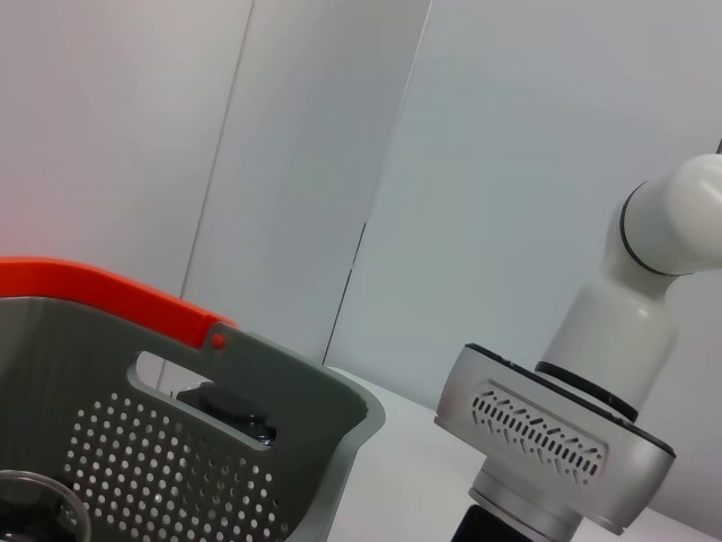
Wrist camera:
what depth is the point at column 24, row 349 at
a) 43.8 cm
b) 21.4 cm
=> a) 43.8 cm
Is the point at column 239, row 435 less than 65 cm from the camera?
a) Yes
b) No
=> a) Yes
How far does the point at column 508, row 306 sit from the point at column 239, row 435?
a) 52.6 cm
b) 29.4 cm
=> a) 52.6 cm
